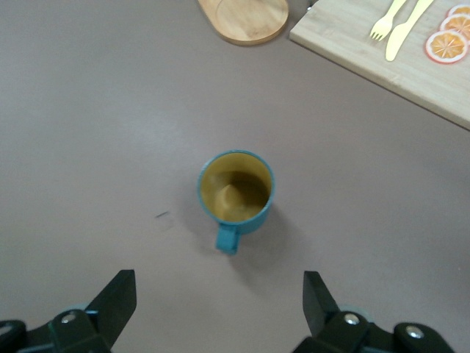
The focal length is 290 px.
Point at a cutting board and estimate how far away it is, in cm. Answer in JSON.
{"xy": [245, 22], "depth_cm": 49.4}
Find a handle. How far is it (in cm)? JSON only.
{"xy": [229, 235], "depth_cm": 29.6}
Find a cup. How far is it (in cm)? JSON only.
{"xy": [236, 183], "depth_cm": 39.5}
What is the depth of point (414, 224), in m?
0.368
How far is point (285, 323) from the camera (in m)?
0.340
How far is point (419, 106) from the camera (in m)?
0.425
